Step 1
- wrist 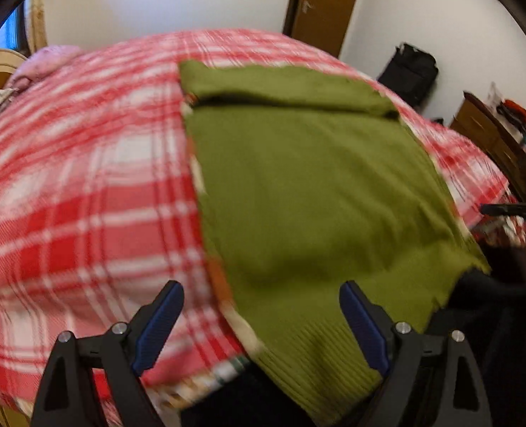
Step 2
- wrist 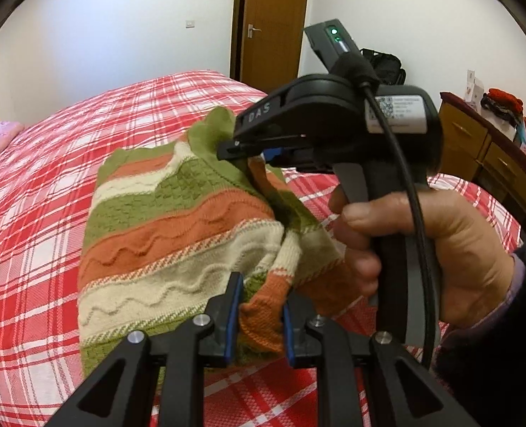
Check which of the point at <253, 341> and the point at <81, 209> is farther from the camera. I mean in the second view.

The point at <81, 209>.

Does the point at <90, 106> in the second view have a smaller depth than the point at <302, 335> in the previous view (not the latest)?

No.

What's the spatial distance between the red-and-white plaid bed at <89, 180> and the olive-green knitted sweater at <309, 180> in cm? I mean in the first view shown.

21.3 cm.

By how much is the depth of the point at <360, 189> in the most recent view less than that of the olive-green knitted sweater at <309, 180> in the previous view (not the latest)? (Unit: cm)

10.1 cm.

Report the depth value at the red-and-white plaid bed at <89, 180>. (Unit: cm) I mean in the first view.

15.4 cm.

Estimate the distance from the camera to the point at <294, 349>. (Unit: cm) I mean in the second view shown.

6.6 cm.

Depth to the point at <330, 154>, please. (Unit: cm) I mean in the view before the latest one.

23.4 cm.

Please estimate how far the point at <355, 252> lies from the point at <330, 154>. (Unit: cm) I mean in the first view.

11.3 cm.

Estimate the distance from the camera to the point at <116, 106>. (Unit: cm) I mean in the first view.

26.1 cm.

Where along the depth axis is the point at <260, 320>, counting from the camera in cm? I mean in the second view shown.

9.1 cm.

